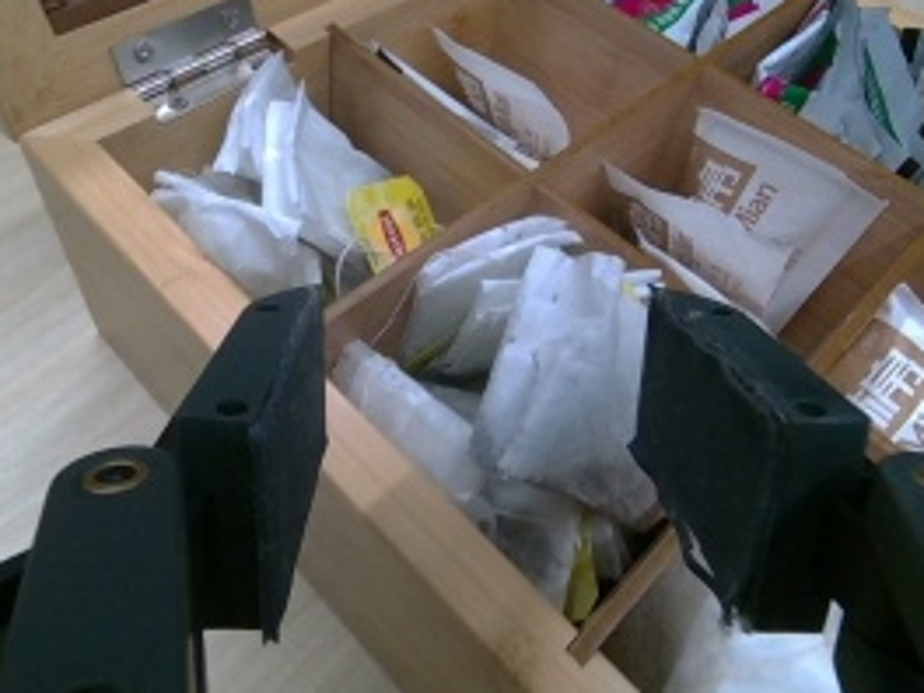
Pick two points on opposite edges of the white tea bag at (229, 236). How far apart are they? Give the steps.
Actual size ~ 1.5 cm
Opposite edges: (210, 256), (260, 206)
Size in pixels = sqrt((260 - 210)**2 + (256 - 206)**2) = 71 px
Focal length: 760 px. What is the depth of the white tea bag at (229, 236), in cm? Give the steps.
Distance from the camera = focal length * actual size / size in pixels = 760 * 1.5 / 71 = 16.1 cm
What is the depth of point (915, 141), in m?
0.183
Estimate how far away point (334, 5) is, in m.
0.204
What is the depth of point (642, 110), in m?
0.191
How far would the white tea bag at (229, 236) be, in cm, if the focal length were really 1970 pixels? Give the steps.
Distance from the camera = focal length * actual size / size in pixels = 1970 * 1.5 / 71 = 41.6 cm
